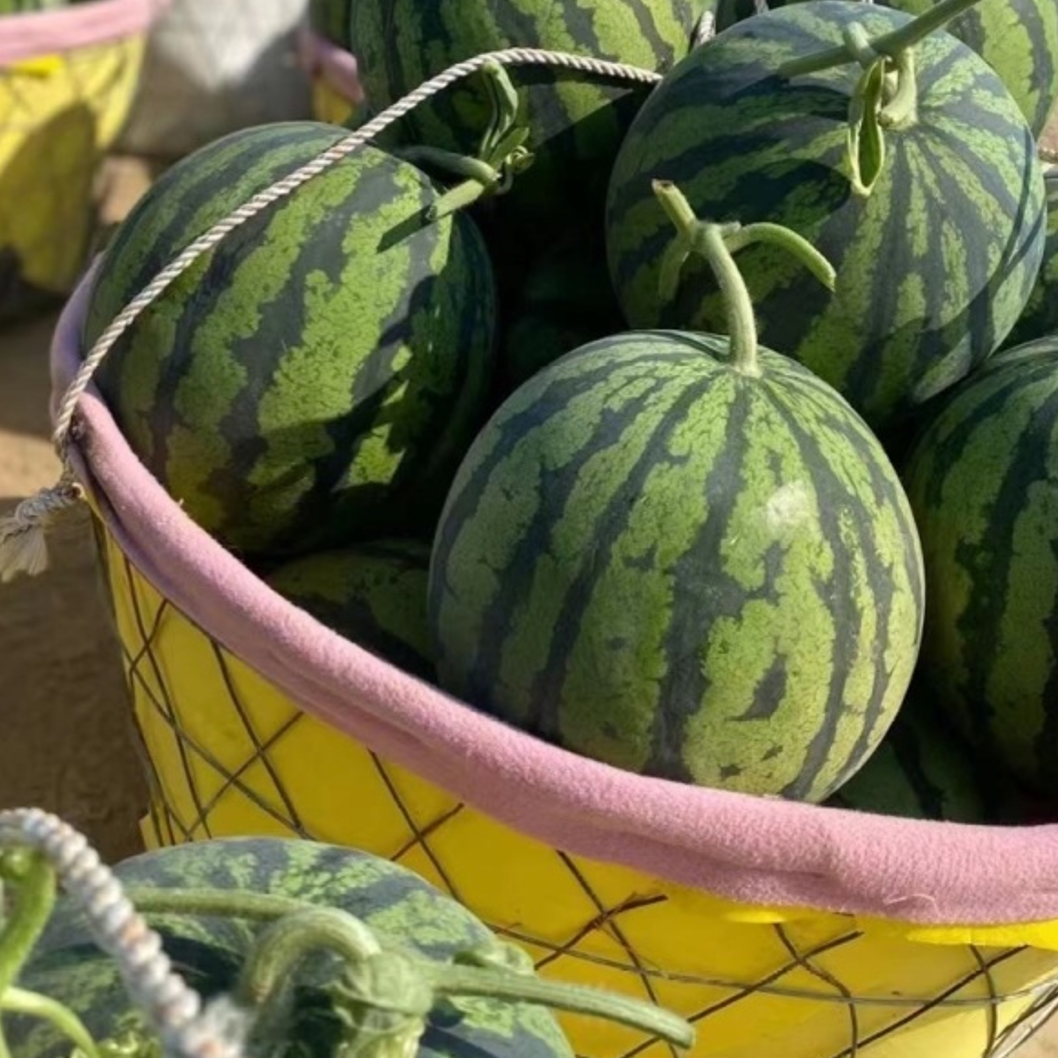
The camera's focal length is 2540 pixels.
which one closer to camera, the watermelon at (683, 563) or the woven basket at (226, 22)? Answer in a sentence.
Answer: Between the watermelon at (683, 563) and the woven basket at (226, 22), the one more in the foreground is the watermelon.
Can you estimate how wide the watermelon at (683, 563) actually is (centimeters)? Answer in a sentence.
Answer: The physical width of the watermelon at (683, 563) comes out to 21.7 centimeters.
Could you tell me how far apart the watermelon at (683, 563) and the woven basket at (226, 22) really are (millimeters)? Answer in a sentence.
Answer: As the crow flies, the watermelon at (683, 563) to the woven basket at (226, 22) is 1793 millimeters.
